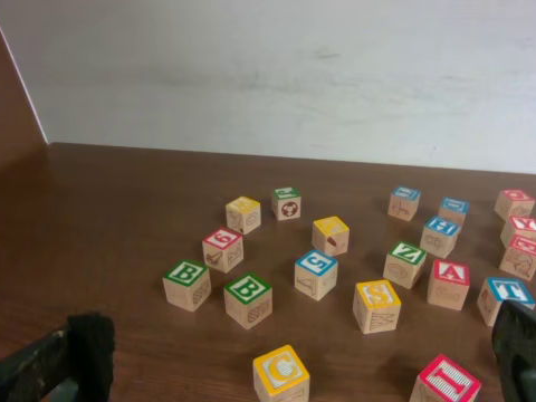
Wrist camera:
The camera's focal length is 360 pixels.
1. Seen from the reverse side of a transparent slide of this photo, which side of the cube at (185,279) is the block at (283,379) on: right or left?
left
2. If the cube at (185,279) were slid straight toward the block at (283,379), would it move right or left across the image?
right
